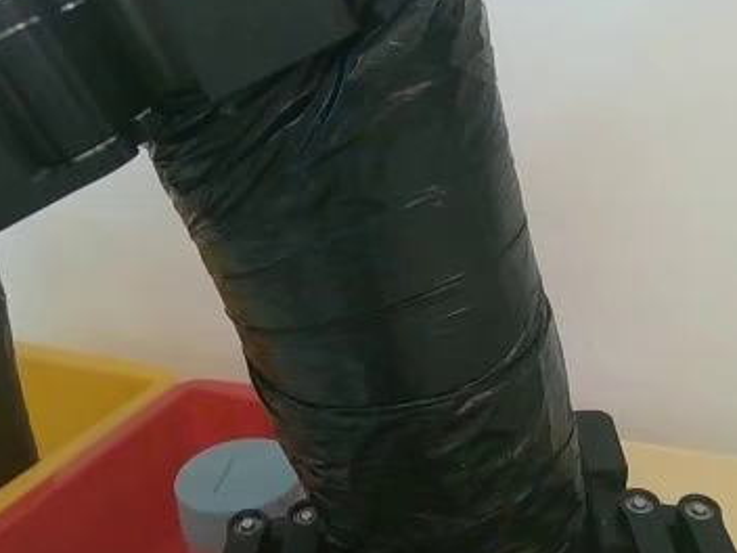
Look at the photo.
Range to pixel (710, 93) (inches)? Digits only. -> 12.3
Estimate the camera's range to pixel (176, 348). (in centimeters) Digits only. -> 48.7
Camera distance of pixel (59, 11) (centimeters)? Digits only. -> 9.4
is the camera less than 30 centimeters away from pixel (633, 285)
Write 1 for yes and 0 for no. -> 0
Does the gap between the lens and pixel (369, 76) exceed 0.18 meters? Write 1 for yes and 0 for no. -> 0
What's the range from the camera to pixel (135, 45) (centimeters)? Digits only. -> 9.5
